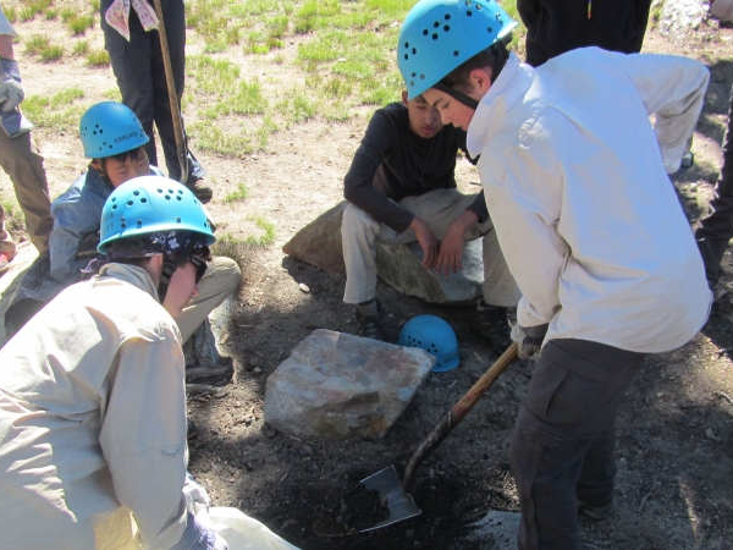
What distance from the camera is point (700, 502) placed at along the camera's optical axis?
110 inches

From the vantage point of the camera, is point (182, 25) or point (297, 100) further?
point (297, 100)

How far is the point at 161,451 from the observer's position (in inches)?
72.6

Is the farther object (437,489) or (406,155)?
(406,155)

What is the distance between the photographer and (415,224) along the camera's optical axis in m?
3.46

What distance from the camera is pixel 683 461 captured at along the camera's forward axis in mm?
2991

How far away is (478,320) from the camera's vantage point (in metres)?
3.65

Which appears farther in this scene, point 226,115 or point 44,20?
point 44,20

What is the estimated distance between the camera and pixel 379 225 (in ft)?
11.6

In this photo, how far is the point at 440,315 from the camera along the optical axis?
3867 mm

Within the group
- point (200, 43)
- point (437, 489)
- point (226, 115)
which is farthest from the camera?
point (200, 43)

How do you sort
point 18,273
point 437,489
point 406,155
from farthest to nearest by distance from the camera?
point 18,273 > point 406,155 > point 437,489

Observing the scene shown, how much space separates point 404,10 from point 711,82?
393 cm

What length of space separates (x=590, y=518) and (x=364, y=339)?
1329 mm

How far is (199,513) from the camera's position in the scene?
222 centimetres

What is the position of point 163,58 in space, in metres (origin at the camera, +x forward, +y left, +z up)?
(4.54, 1.36, 1.45)

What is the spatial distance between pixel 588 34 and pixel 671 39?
432 cm

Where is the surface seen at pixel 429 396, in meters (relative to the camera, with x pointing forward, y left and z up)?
(3.33, -0.31, -0.60)

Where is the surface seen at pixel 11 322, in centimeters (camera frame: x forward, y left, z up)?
(327, 171, -23)

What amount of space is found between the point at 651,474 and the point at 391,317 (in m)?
1.58

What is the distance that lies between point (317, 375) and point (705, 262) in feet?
7.10

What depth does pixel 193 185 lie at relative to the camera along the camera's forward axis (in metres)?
5.01

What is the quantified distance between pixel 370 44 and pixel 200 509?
254 inches
